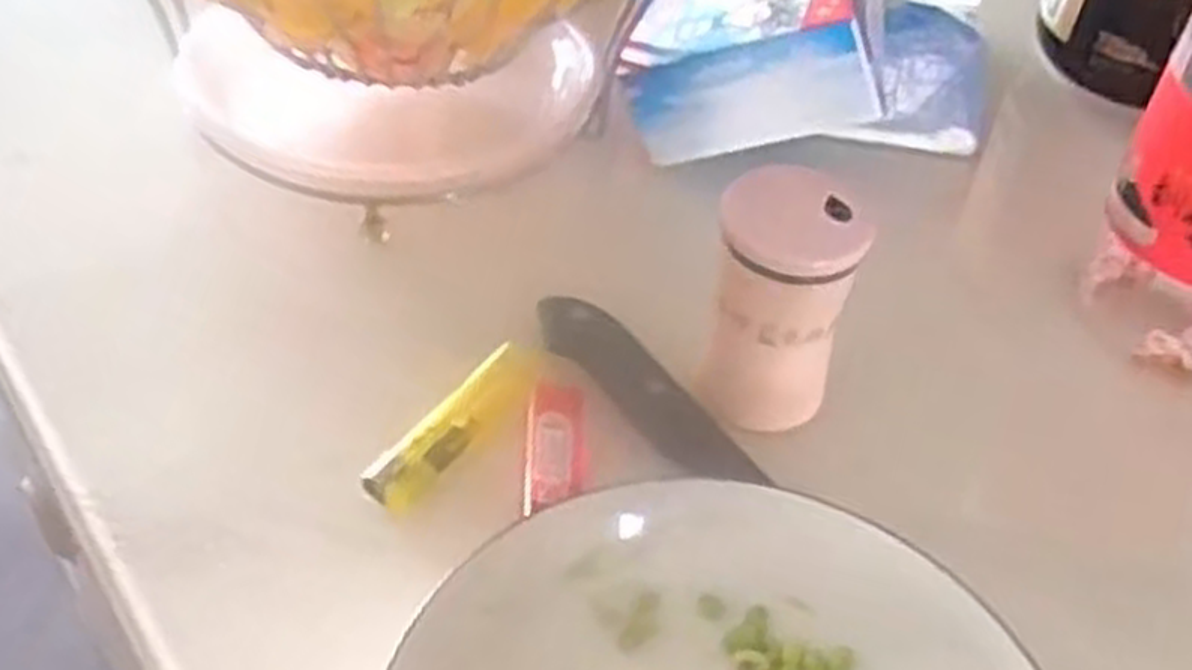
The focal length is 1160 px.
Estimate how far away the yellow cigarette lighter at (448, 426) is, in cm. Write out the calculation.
Opposite edges: (374, 500), (534, 352)
Actual span ≈ 7.6 cm
Span in the image = √((534 − 374)² + (500 − 352)²) = 218 px
Distance = focal length × actual span ÷ span in the image = 1160 × 7.6 ÷ 218 = 40.4 cm
